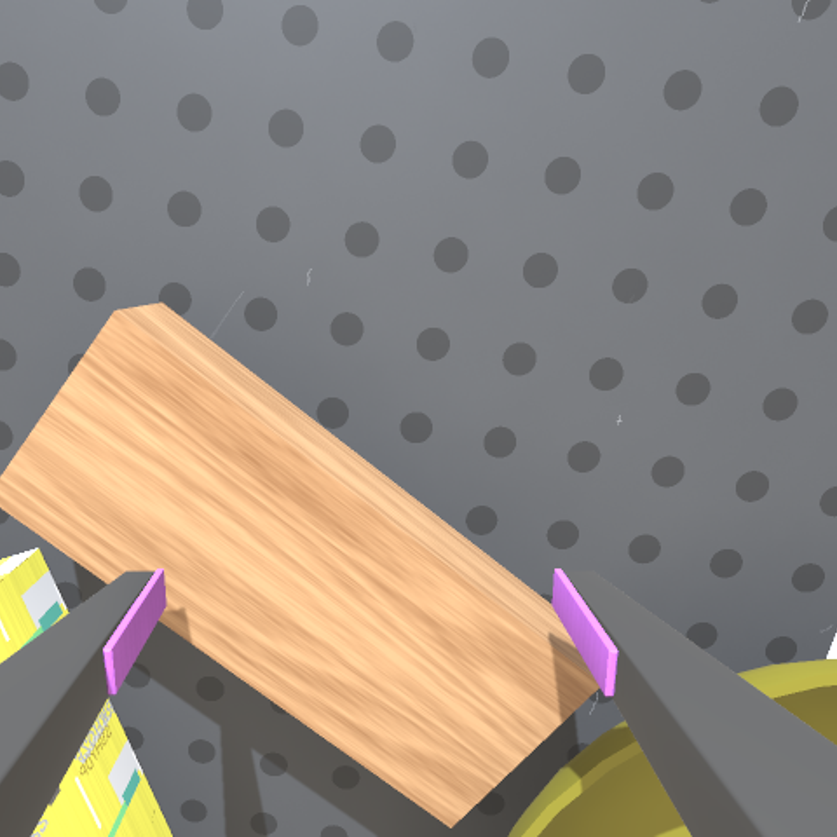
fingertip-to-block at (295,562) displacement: 1.5 centimeters left, 0.3 centimeters up, 0.7 centimeters forward.
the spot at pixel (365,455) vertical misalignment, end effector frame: 2.0 centimeters up.
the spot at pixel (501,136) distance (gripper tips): 11.3 centimeters.
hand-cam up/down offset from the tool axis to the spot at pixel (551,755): 7.5 centimeters down.
